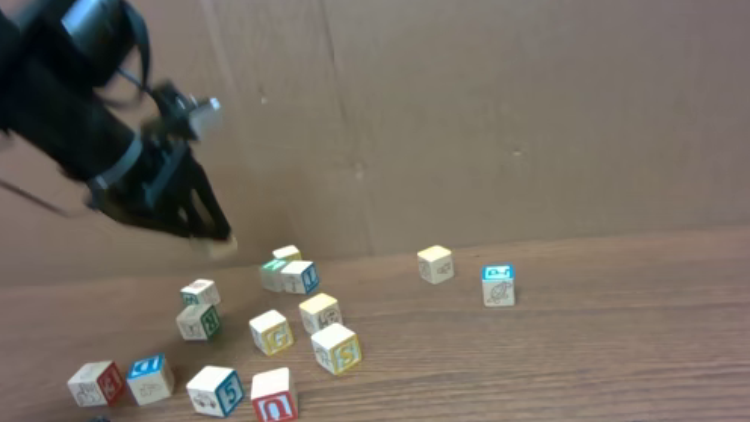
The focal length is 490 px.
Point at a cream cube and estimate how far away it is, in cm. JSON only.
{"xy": [434, 257], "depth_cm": 54.3}
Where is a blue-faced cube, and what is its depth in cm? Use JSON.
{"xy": [498, 274], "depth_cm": 47.9}
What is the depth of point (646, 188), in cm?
55.7
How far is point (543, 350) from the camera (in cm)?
41.0
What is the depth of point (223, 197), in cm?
67.2
